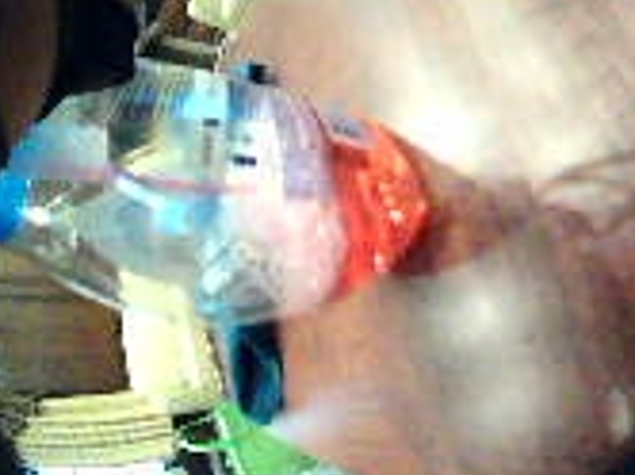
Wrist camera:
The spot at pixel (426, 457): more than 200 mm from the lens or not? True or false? false
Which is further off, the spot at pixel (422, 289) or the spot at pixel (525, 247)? the spot at pixel (422, 289)
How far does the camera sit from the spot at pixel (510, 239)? approximately 79 mm
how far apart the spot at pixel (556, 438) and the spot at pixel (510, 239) approximately 70 mm
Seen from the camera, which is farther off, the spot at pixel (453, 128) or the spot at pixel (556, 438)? the spot at pixel (453, 128)
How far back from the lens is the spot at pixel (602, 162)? approximately 53 mm
